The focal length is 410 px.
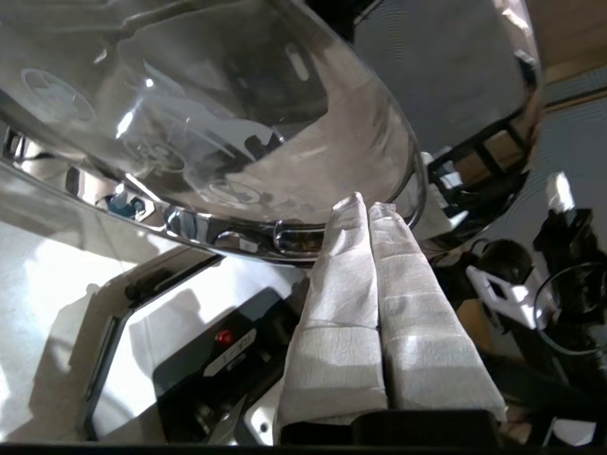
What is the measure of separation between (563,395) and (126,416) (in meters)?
0.58

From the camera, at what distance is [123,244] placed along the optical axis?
2.910ft

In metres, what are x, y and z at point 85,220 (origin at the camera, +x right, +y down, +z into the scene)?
(-0.432, -0.014, 0.848)

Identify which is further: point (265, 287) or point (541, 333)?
point (265, 287)

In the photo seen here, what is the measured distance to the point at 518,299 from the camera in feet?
1.87

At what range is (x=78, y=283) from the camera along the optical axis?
32.59 inches

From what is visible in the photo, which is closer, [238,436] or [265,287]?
[238,436]

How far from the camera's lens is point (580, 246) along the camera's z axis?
1.626 feet

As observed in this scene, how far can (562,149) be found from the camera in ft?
3.16

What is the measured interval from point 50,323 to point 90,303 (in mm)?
73

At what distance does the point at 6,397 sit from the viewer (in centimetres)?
74.0

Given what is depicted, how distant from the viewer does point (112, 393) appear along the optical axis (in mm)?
624

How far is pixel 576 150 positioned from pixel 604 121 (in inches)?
3.33

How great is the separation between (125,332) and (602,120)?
1.05 meters

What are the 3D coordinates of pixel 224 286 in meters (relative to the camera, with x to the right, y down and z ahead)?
(-0.141, 0.106, 0.751)

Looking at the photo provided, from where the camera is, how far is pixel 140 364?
0.65 meters

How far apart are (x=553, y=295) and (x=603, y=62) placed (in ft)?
2.05

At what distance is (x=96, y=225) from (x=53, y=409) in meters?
0.35

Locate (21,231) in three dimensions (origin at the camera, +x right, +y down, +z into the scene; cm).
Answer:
(-51.4, 0.8, 78.5)

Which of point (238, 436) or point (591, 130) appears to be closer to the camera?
point (238, 436)

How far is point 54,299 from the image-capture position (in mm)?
800
